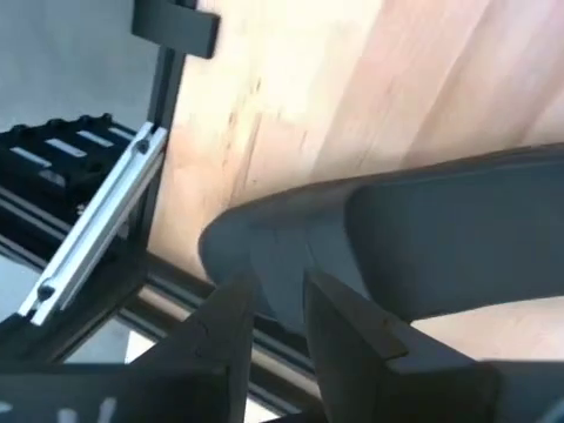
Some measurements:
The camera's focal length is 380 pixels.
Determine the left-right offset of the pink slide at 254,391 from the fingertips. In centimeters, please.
I don't see a pink slide.
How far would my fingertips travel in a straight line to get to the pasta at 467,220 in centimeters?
I can't find the pasta in this picture.
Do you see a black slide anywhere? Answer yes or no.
yes
